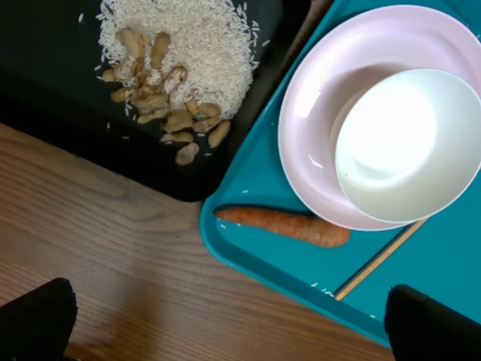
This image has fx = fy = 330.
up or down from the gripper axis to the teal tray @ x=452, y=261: down
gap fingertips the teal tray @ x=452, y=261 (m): 0.34
